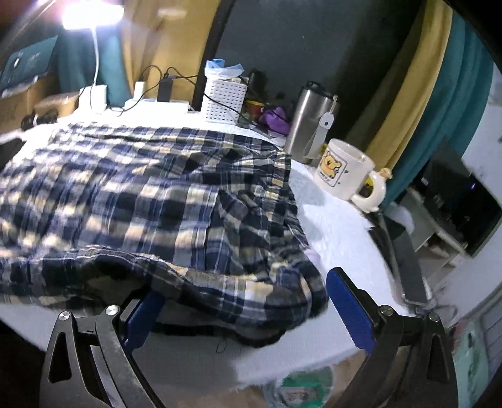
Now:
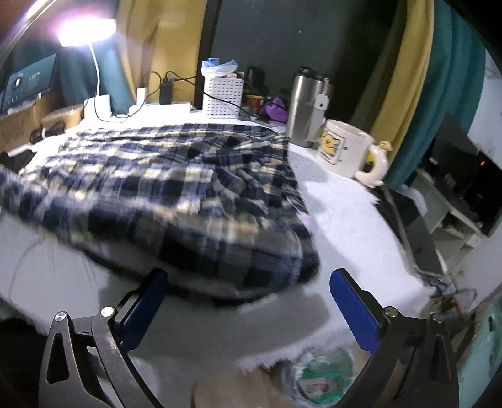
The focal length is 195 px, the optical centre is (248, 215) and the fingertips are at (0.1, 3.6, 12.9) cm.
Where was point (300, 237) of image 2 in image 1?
[308, 276]
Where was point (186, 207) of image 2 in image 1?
[191, 237]
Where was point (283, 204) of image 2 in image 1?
[285, 233]
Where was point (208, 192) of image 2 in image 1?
[213, 220]
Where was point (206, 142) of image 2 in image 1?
[206, 153]
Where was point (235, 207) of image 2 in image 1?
[240, 238]
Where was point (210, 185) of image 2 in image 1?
[215, 211]
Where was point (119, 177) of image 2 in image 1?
[111, 192]
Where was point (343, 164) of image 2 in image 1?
[341, 187]
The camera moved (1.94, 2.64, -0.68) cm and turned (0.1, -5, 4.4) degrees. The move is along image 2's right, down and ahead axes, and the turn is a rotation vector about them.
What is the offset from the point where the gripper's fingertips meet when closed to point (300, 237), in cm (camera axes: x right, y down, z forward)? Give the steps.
In image 1: (308, 276)
Lens distortion: too large to triangulate
Depth by eye ≈ 14.2 cm
Right of the camera = (x - centre x) × depth / focal length = (300 - 248) × 14.2 / 195 = 3.8 cm
Down from the camera = (y - centre y) × depth / focal length = (237 - 215) × 14.2 / 195 = 1.6 cm
From the fingertips = (right, down, depth) - fingertips = (3.8, 1.6, 14.2) - (0.1, 3.6, 12.9) = (3.7, -2.0, 1.3) cm
Between the fingers? no
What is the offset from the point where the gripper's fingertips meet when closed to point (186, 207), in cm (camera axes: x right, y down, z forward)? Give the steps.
In image 1: (191, 237)
Lens distortion: small
Corrected for the turn = (191, 237) rotated by (-0.1, 5, -4.4) degrees = (211, 240)
Disparity in y = 240 - 207 = 33 px
Pixels from centre = 240 - 215 = 25 px
Depth = (focal length × move down - pixels from centre × move ahead) / disparity = (195 × 2.64 - 25 × (-0.68)) / 33 = (514.8 - (-17)) / 33 = 531.8 / 33 = 16.1 cm
Right of the camera ≈ -5.3 cm
Down from the camera ≈ -0.7 cm
From the fingertips = (right, down, depth) - fingertips = (-5.3, -0.7, 16.1) - (0.1, 3.6, 12.9) = (-5.4, -4.3, 3.2) cm
Between the fingers? no
